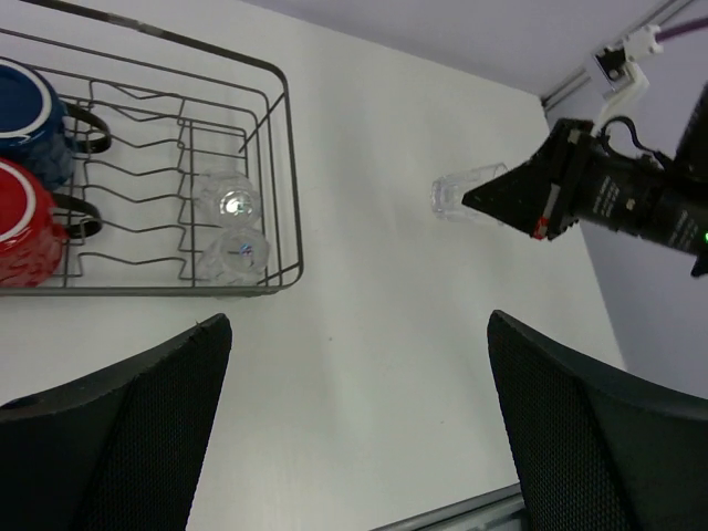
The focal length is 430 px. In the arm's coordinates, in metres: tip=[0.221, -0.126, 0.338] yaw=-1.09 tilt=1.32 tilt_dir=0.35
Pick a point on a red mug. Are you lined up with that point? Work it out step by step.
Red mug: pixel (33, 238)
Going straight down, the gripper lands at: (203, 407)
Offset right in the image ≈ -0.149 m
Offset up in the image ≈ 0.101 m
Image right, in the arm's axes = (cos(yaw), sin(yaw)) = (cos(-1.09), sin(-1.09)) = (0.462, -0.887)
Image up, in the arm's axes = (-sin(yaw), cos(yaw)) = (0.887, 0.462)
Move = offset right × image right + offset up × image up = -0.149 × (0.462, -0.887) + 0.101 × (0.887, 0.462) = (0.021, 0.179) m
Goal = tip + move = (0.221, -0.126) + (0.021, 0.179) = (0.242, 0.053) m
Length of the move = √(0.021² + 0.179²) = 0.180 m
Lined up (within 0.02 m)? 0.180 ≥ 0.02, so no
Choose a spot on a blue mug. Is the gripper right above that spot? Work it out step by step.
Blue mug: pixel (35, 143)
Going straight down, the gripper lands at: (203, 407)
Offset right in the image ≈ -0.167 m
Offset up in the image ≈ 0.180 m
Image right, in the arm's axes = (cos(yaw), sin(yaw)) = (cos(-1.09), sin(-1.09)) = (0.462, -0.887)
Image up, in the arm's axes = (-sin(yaw), cos(yaw)) = (0.887, 0.462)
Move = offset right × image right + offset up × image up = -0.167 × (0.462, -0.887) + 0.180 × (0.887, 0.462) = (0.083, 0.231) m
Goal = tip + move = (0.221, -0.126) + (0.083, 0.231) = (0.304, 0.105) m
Length of the move = √(0.083² + 0.231²) = 0.245 m
Lined up (within 0.02 m)? 0.245 ≥ 0.02, so no
